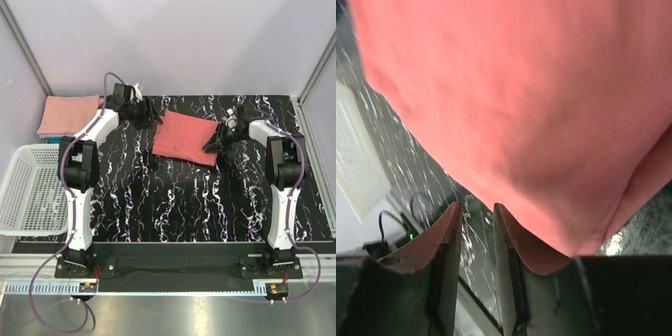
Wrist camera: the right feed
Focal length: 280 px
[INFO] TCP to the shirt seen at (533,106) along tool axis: 0.01 m.
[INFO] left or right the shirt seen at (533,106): Right.
